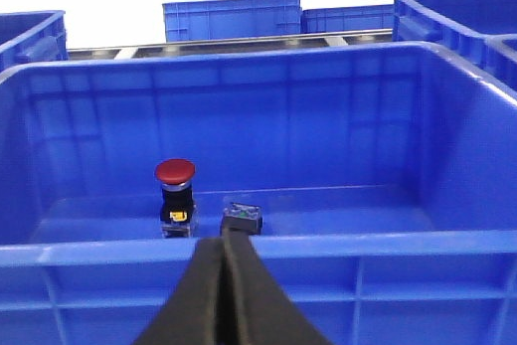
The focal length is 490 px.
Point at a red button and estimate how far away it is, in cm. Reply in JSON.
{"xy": [173, 171], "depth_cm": 46.2}
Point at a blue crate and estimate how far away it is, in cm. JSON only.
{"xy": [266, 15], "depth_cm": 153.1}
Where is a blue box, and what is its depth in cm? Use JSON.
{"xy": [343, 19], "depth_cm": 185.1}
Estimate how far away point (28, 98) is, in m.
0.509
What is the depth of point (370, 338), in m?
0.232
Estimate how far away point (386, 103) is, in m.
0.510
